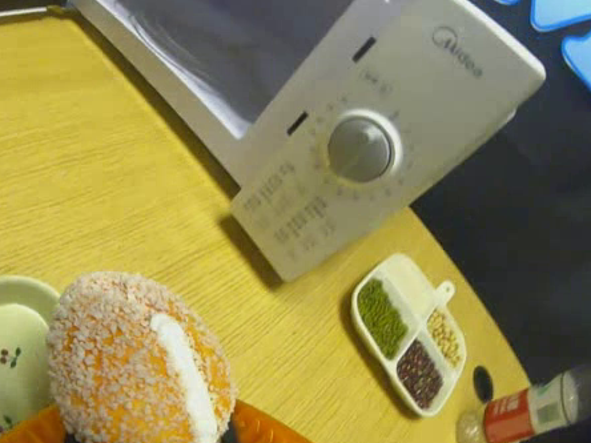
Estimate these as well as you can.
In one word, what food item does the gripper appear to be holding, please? Bread
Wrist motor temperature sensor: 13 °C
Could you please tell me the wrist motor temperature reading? 13 °C
is point (123, 103) further away than 48 cm from cam no
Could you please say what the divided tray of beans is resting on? The yellow wooden table
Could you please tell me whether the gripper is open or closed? Closed around an object
